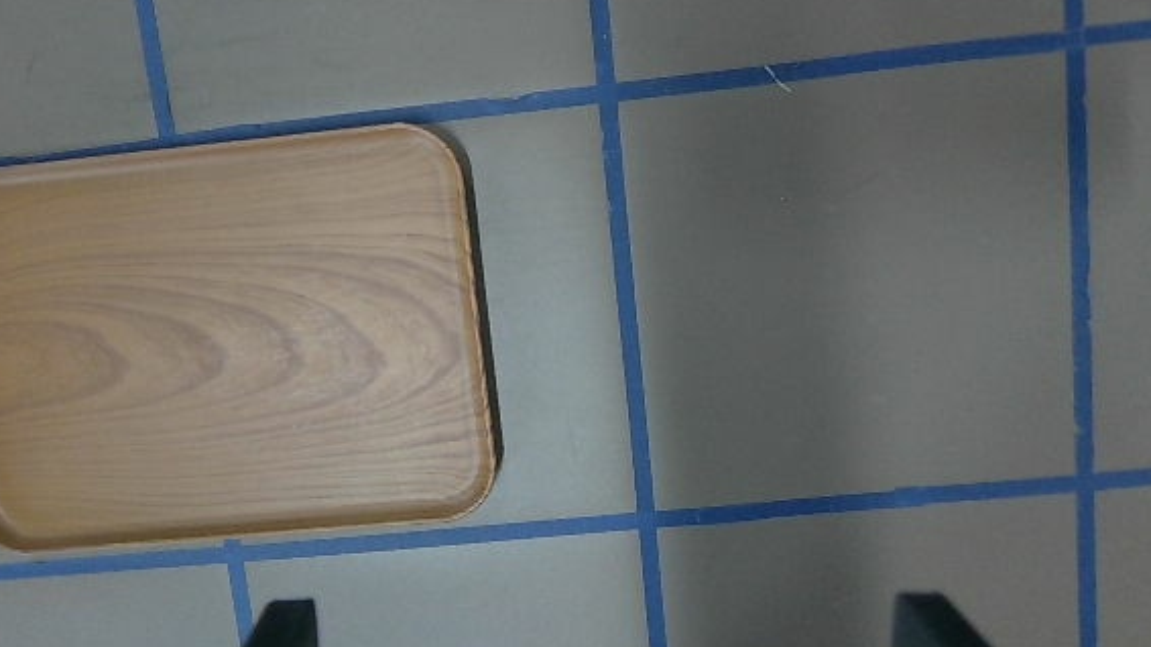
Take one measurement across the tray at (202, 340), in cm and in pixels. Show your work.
Real size ≈ 22.2 cm
Edges: (187, 149), (227, 534)
Size in pixels = √((227 − 187)² + (534 − 149)²) = 387 px
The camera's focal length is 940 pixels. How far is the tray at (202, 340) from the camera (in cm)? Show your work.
Distance = focal length × real size / size in pixels = 940 × 22.2 / 387 = 53.9 cm
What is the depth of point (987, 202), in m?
0.502
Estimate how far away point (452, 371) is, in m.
0.528
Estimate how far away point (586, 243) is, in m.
0.517
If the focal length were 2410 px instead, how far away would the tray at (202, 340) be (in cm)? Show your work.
Distance = focal length × real size / size in pixels = 2410 × 22.2 / 387 = 138.2 cm
